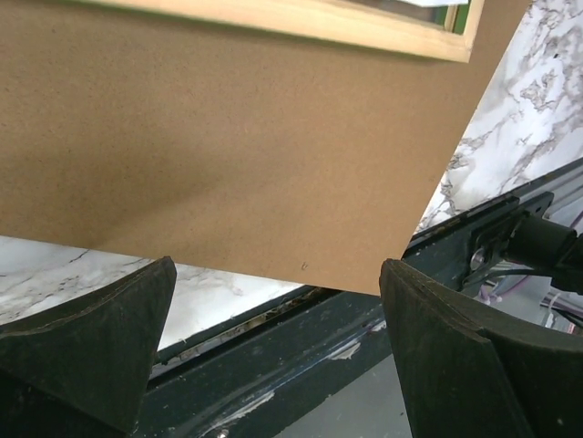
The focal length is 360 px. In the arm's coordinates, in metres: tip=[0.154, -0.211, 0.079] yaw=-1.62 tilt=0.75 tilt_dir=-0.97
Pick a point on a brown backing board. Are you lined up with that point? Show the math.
Brown backing board: at (264, 154)
Spot straight below the gripper: (212, 217)
Gap right in the picture: about 0.035 m
Gap up in the picture: about 0.031 m
Picture right, in the arm's axes = (cos(yaw), sin(yaw)) = (cos(-1.62), sin(-1.62)) = (-0.049, -0.999)
Picture up, in the arm's axes = (-sin(yaw), cos(yaw)) = (0.999, -0.049)
Move = gap right * picture right + gap up * picture up = 0.035 * (-0.049, -0.999) + 0.031 * (0.999, -0.049) = (0.029, -0.036) m
Target = tip + move = (0.154, -0.211) + (0.029, -0.036) = (0.183, -0.247) m
Distance to move = sqrt(0.029^2 + (-0.036)^2) = 0.046 m
Lined up (within 0.02 m)? 0.046 >= 0.02, so no
